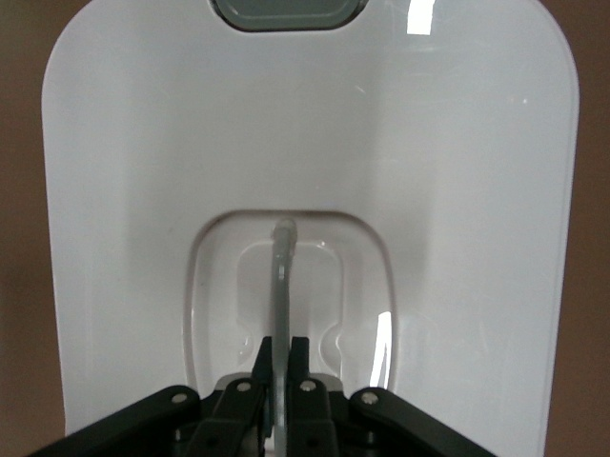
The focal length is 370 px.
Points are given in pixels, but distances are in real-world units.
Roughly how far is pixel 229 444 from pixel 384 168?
0.395 feet

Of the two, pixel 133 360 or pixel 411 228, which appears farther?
pixel 133 360

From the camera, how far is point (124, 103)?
169 millimetres

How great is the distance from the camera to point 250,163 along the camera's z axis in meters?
0.17

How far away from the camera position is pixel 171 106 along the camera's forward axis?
0.17 meters

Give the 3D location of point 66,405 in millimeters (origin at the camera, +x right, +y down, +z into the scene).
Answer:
(-129, 92, 195)

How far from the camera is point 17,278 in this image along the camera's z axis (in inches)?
16.07

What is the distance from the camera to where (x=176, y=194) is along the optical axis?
0.17m

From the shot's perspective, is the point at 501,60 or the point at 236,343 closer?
the point at 501,60

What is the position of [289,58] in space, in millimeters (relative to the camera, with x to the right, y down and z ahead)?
(-8, -75, 159)

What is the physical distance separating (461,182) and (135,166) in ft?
0.49

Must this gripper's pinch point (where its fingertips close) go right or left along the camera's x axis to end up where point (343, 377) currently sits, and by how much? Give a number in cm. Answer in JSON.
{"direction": "right", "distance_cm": 2.7}

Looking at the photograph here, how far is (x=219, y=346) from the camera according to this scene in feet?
0.61

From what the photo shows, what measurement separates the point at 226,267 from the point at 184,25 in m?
0.11

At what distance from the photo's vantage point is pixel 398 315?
0.17 metres

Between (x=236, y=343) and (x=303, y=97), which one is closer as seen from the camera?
(x=303, y=97)

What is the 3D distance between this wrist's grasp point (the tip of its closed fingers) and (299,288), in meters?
0.04

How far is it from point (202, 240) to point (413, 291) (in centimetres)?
10.2

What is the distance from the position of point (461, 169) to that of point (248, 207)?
9.6 centimetres

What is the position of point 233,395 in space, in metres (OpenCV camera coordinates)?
(-0.023, 0.050, 0.113)

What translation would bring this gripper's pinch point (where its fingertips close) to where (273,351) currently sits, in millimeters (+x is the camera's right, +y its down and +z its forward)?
(-3, -16, -22)

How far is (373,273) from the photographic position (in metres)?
0.17

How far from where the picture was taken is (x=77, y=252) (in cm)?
18.2

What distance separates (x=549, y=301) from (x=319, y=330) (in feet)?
0.34

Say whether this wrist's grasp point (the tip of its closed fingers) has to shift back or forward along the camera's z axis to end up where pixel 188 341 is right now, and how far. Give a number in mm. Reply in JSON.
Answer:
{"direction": "forward", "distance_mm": 21}
